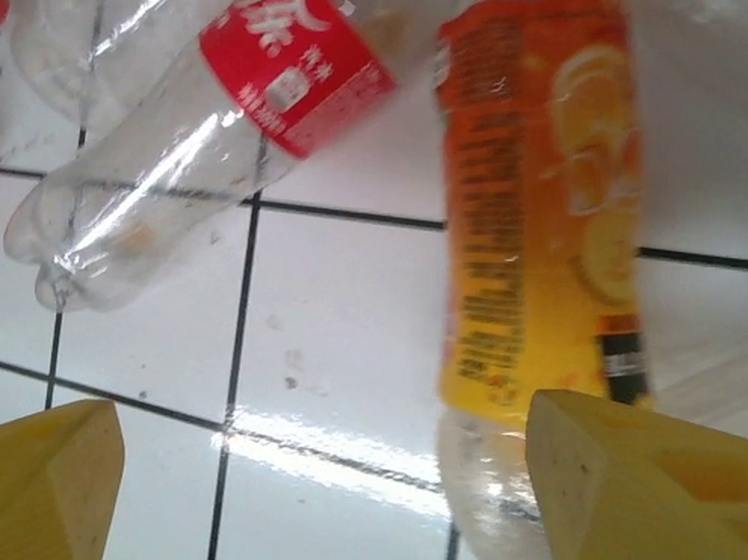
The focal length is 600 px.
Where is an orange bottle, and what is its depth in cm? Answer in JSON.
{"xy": [534, 216], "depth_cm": 16.5}
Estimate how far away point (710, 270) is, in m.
0.20
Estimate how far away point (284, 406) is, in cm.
25.1
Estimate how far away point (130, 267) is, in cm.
24.3
